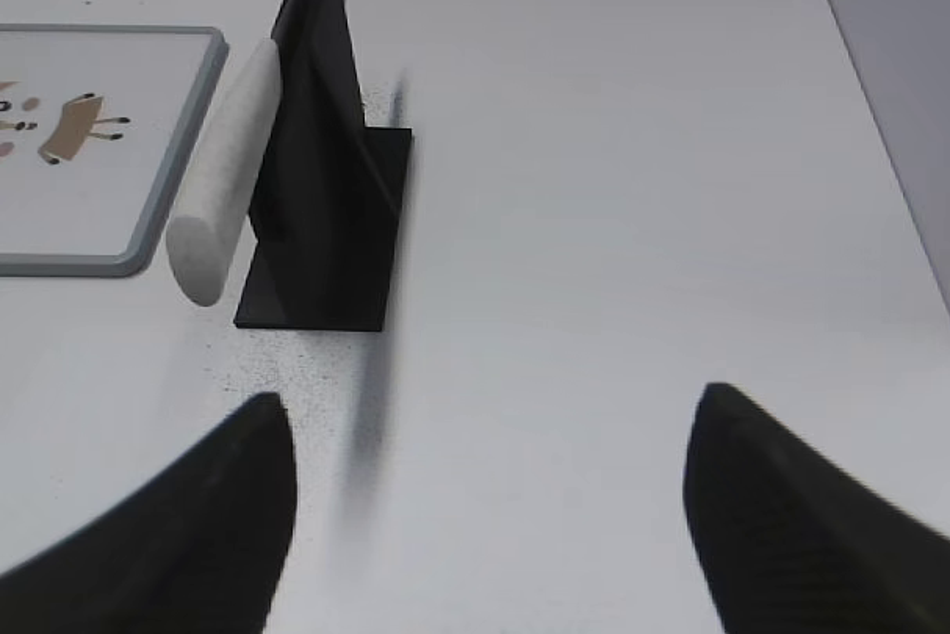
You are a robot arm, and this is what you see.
* **the speckled off-white handle seen at (216,188) left/right of gripper:** left
* **axial distance tip to the speckled off-white handle seen at (216,188) (cm):** 15.3
